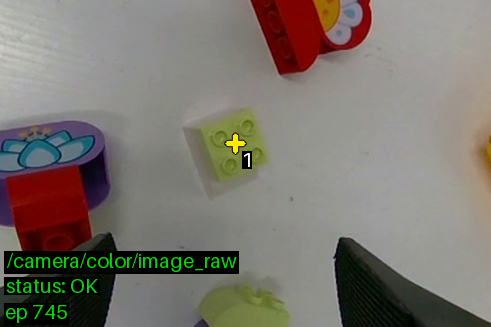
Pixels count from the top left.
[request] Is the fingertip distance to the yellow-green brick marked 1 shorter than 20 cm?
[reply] Yes
